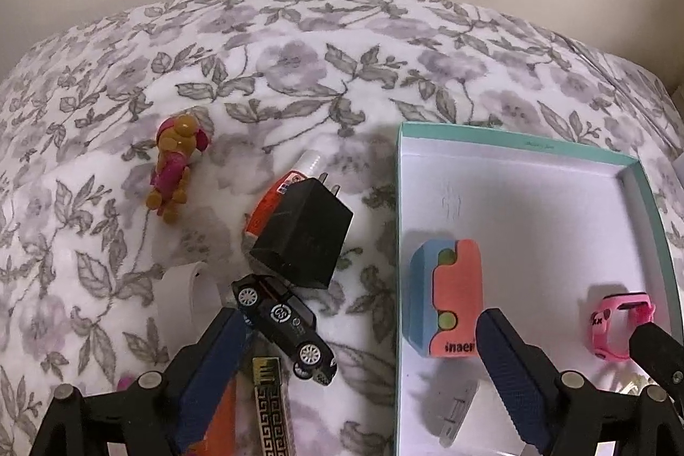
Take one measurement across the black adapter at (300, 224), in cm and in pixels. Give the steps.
Actual span ≈ 4.4 cm
Edges: (275, 209), (341, 248)
Apparent span = √((341 − 275)² + (248 − 209)²) = 77 px
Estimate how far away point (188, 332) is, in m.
0.139
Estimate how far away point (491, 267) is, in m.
0.203
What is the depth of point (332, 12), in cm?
33.0
